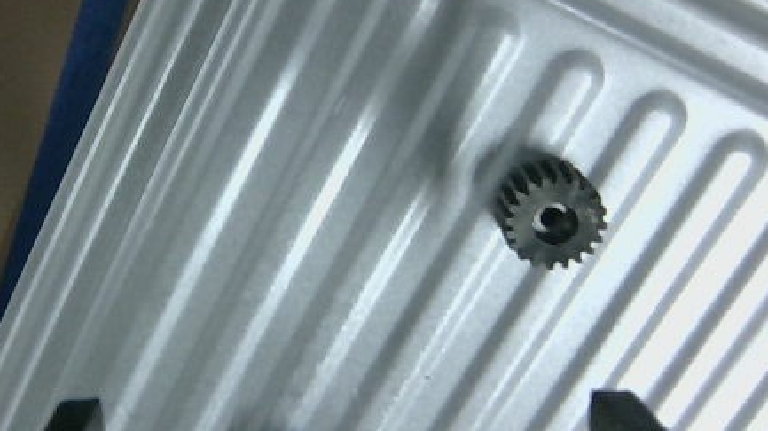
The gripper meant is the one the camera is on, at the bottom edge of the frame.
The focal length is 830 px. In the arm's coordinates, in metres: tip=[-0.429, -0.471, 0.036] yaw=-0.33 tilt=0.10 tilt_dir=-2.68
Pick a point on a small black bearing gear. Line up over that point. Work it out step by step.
Small black bearing gear: pixel (550, 208)
Spot straight below the gripper: (340, 335)
Gap right in the picture ≈ 0.045 m
Gap up in the picture ≈ 0.033 m
Picture right, in the arm's axes = (cos(yaw), sin(yaw)) = (cos(-0.33), sin(-0.33)) = (0.946, -0.324)
Picture up, in the arm's axes = (-sin(yaw), cos(yaw)) = (0.324, 0.946)
Move = gap right × picture right + gap up × picture up = 0.045 × (0.946, -0.324) + 0.033 × (0.324, 0.946) = (0.053, 0.017) m
Target = tip + move = (-0.429, -0.471) + (0.053, 0.017) = (-0.376, -0.454) m
Distance to move = √(0.053² + 0.017²) = 0.056 m
Already lined up (within 0.02 m)? 0.056 ≥ 0.02, so no
